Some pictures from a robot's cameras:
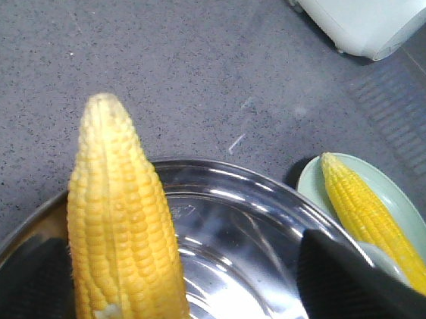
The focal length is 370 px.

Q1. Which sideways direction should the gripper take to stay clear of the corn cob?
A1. Right.

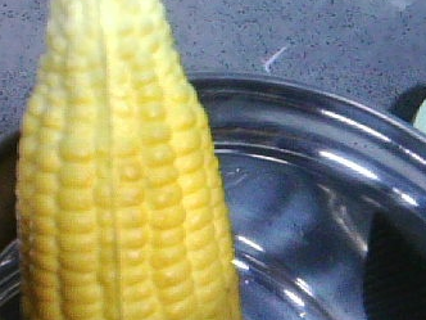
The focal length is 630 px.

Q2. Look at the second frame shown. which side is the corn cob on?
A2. Left.

